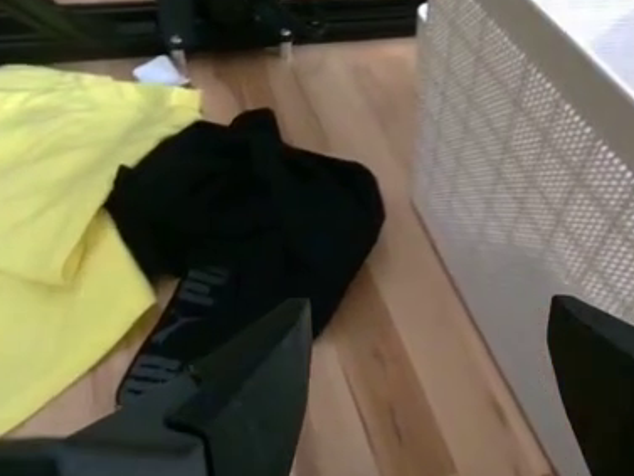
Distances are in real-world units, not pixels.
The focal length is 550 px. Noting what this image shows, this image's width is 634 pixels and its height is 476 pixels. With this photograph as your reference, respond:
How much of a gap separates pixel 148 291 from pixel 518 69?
0.259m

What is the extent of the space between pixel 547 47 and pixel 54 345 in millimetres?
318

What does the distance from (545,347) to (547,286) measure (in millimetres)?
38

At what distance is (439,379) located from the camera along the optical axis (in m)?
0.342

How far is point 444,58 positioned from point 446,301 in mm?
167

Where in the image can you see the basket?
(597, 174)

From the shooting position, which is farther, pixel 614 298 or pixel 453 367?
pixel 453 367

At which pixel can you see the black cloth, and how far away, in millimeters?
(251, 216), 373 millimeters

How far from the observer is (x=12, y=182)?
387 millimetres

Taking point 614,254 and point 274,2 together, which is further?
point 274,2

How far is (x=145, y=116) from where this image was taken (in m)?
0.455

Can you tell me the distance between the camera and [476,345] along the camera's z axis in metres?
0.359

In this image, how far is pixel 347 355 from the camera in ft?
1.153

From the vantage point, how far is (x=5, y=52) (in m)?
0.528

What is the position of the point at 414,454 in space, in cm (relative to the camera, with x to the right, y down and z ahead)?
(5.7, 12.5, 31.1)

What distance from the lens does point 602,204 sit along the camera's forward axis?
20.9 cm

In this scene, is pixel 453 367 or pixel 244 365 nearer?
pixel 244 365

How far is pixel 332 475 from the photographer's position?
0.304m

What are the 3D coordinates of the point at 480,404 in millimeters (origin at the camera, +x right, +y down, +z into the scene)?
(102, 104, 332)
